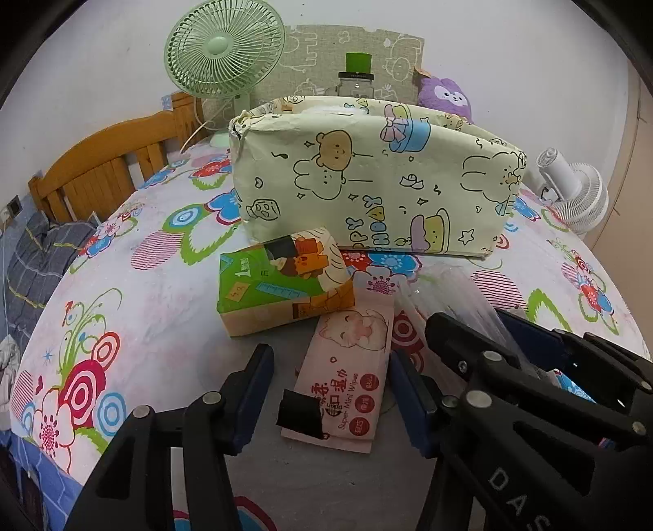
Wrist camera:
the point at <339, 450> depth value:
9 cm
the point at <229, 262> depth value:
14 cm
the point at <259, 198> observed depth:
14 cm
